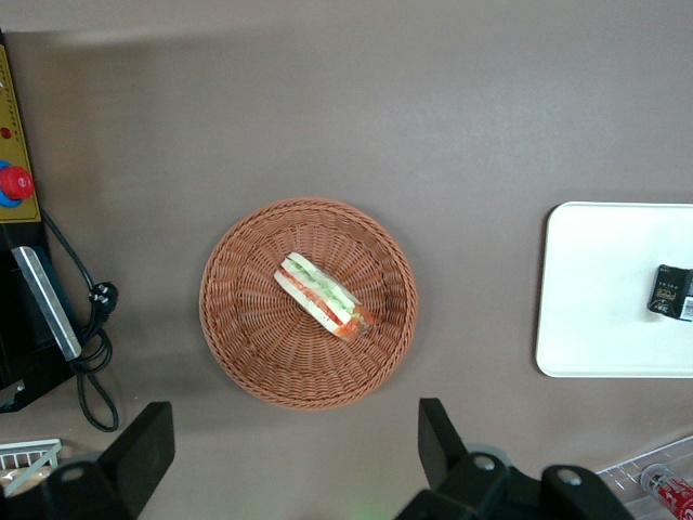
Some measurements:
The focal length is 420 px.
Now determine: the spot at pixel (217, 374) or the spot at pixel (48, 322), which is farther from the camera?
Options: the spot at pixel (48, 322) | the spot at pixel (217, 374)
the spot at pixel (217, 374)
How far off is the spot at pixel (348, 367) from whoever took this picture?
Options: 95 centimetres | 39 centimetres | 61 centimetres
61 centimetres
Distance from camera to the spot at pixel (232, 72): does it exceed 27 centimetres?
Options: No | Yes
Yes
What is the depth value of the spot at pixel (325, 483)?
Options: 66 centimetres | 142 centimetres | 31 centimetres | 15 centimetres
66 centimetres
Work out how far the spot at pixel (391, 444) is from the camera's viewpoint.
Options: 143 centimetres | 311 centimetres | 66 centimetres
66 centimetres
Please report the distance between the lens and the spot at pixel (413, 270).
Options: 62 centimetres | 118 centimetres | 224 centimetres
62 centimetres
